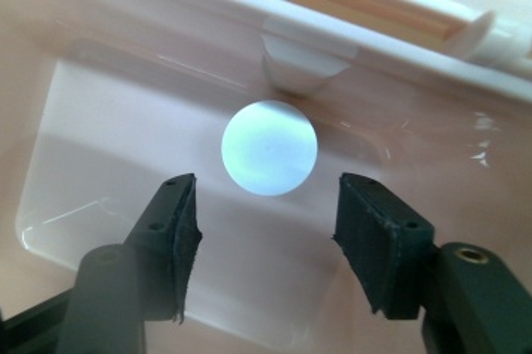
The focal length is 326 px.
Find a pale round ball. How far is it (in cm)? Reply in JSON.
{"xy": [268, 148], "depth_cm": 13.6}
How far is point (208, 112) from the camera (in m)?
0.19
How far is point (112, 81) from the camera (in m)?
0.19
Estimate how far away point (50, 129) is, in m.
0.20
